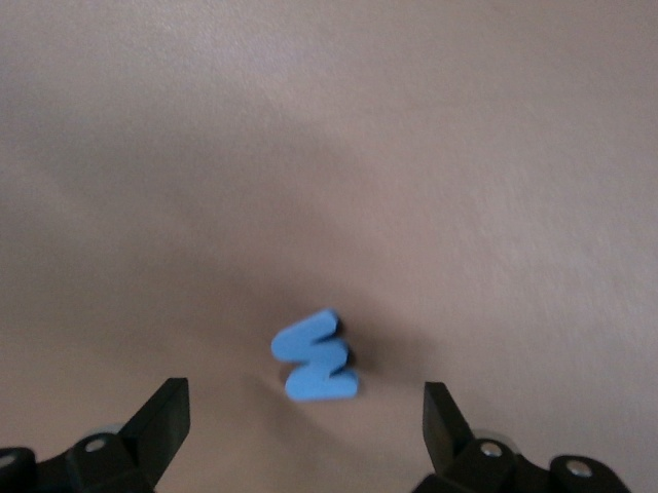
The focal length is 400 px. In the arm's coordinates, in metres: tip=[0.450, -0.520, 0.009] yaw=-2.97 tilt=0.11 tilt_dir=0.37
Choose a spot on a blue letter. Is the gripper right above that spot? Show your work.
Blue letter: at (316, 356)
Spot straight below the gripper: (311, 389)
Gap right in the picture ~ 0.003 m
Gap up in the picture ~ 0.015 m
Picture right, in the arm's axes = (cos(yaw), sin(yaw)) = (cos(-2.97), sin(-2.97)) = (-0.985, -0.171)
Picture up, in the arm's axes = (-sin(yaw), cos(yaw)) = (0.171, -0.985)
Move = gap right * picture right + gap up * picture up = 0.003 * (-0.985, -0.171) + 0.015 * (0.171, -0.985) = (0.000, -0.015) m
New position = tip + move = (0.450, -0.520) + (0.000, -0.015) = (0.450, -0.535) m
Length of the move = sqrt(0.000**2 + (-0.015)**2) = 0.015 m
Lined up (within 0.02 m)? 0.015 < 0.02, so yes
